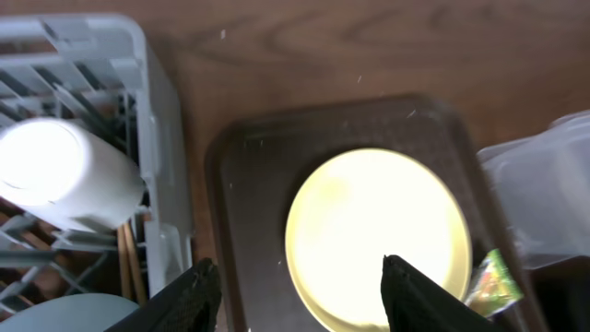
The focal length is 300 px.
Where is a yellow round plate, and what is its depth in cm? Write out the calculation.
Location: (375, 208)
Endpoints: (291, 274), (455, 202)
Apparent size = sqrt((455 - 291)^2 + (274 - 202)^2) = 179 px
Real size ≈ 18.6 cm
Depth = focal length * real size / apparent size = 300 * 18.6 / 179 = 31.2 cm
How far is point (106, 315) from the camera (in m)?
0.18
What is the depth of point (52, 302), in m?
0.18
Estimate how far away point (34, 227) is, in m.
0.26
